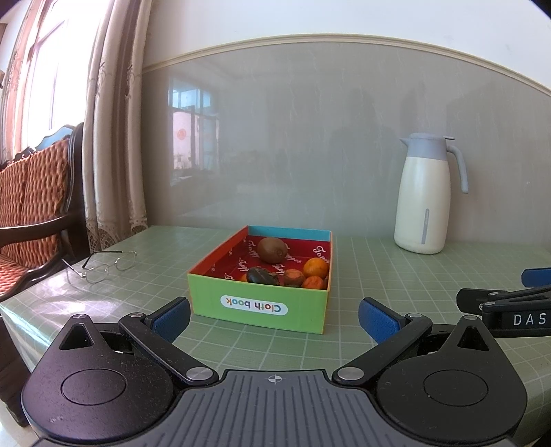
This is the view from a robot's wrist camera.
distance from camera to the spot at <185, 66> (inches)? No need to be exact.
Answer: The spot at <185, 66> sits about 24 in away.
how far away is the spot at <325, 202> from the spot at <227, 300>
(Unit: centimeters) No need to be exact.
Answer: Estimated: 44 cm.
